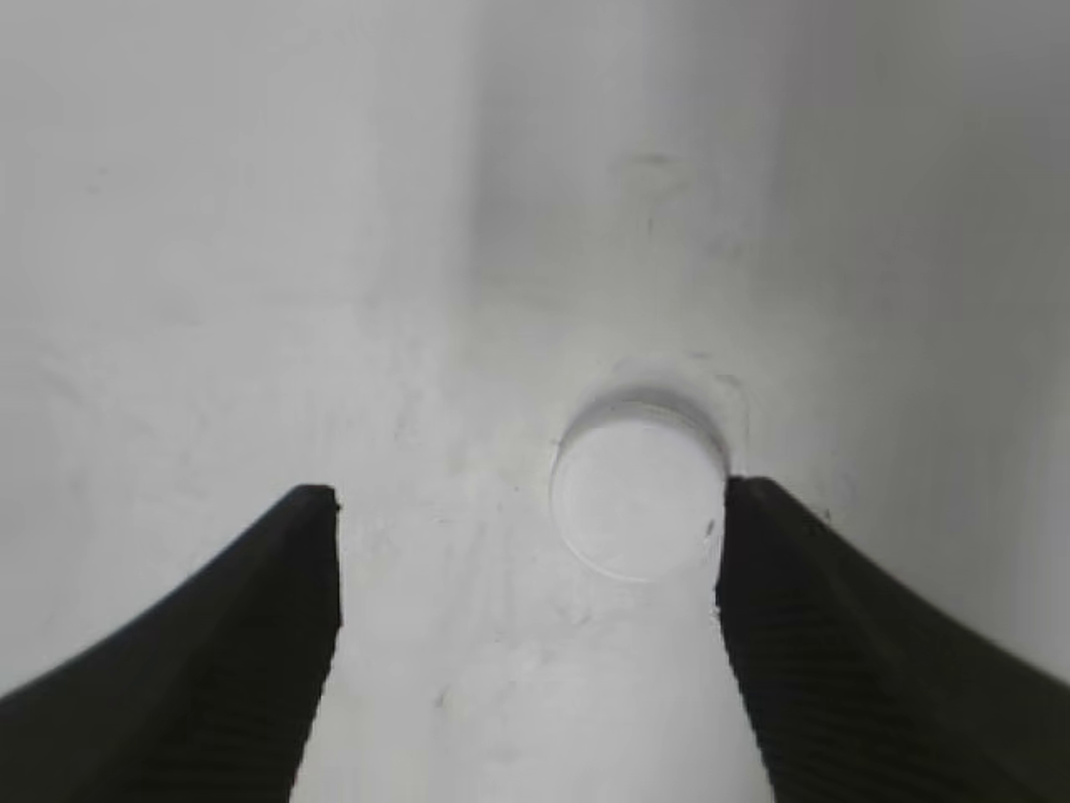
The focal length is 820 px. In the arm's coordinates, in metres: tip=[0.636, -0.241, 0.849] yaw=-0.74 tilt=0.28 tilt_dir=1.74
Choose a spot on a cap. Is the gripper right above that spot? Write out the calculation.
Cap: pixel (639, 492)
Where the gripper would land: (593, 408)
Error right in the image: about 0.011 m
Error up in the image: about -0.020 m
Image right, in the arm's axes = (cos(yaw), sin(yaw)) = (cos(-0.74), sin(-0.74)) = (0.738, -0.674)
Image up, in the arm's axes = (-sin(yaw), cos(yaw)) = (0.674, 0.738)
Move = error right * image right + error up * image up = 0.011 * (0.738, -0.674) + (-0.020) * (0.674, 0.738) = (-0.005, -0.022) m
Target = tip + move = (0.636, -0.241) + (-0.005, -0.022) = (0.631, -0.263) m
Length of the move = sqrt((-0.005)^2 + (-0.022)^2) = 0.023 m
Lined up (within 0.02 m)? 0.023 >= 0.02, so no
